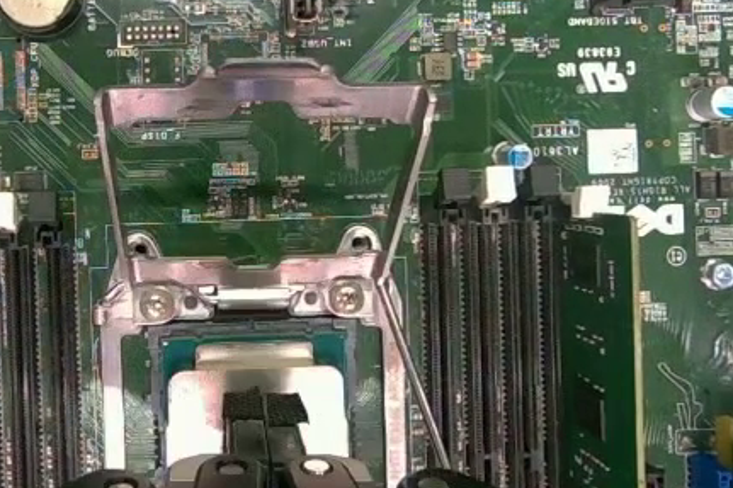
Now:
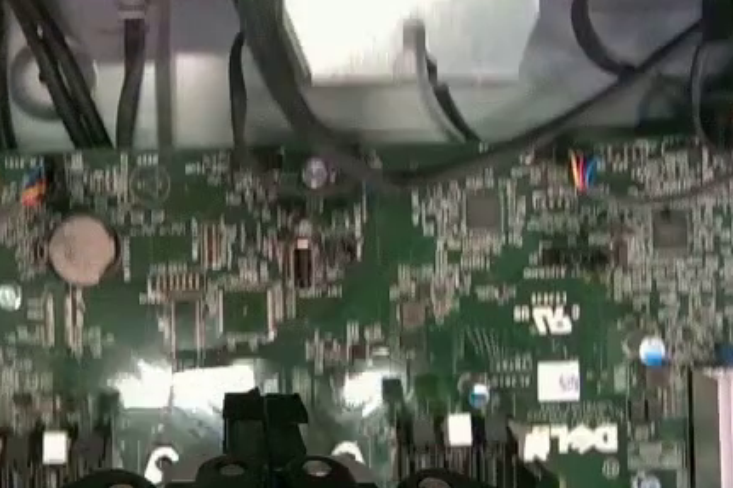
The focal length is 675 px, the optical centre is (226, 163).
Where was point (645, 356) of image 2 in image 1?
[718, 108]
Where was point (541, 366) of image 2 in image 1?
[591, 133]
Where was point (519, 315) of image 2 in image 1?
[564, 70]
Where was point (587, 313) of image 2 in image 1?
[645, 70]
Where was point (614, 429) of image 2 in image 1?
[680, 209]
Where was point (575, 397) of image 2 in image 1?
[633, 169]
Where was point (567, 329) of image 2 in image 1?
[621, 87]
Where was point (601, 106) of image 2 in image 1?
out of view
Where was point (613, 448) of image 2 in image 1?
[678, 231]
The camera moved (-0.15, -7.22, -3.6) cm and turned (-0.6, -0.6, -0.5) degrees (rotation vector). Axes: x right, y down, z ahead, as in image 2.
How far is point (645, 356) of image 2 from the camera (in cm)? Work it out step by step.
Match in image 1: (718, 108)
Lens distortion: too large to triangulate
Depth by eye ≈ 20.0 cm
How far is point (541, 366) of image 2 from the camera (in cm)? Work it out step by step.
Match in image 1: (591, 133)
Lens distortion: small
With the camera's turn undone = (591, 133) rotated by (0.6, 0.6, 0.5) degrees = (601, 129)
Shift in y = 129 - 366 = -237 px
Pixels from centre = 129 - 163 = -34 px
Depth = (focal length * move down - pixels from centre * move ahead) / shift = (675 * (-7.22) - (-34) * (-3.6)) / (-237) = (-4873.5 - 122.4) / (-237) = -4995.9 / (-237) = 21.1 cm
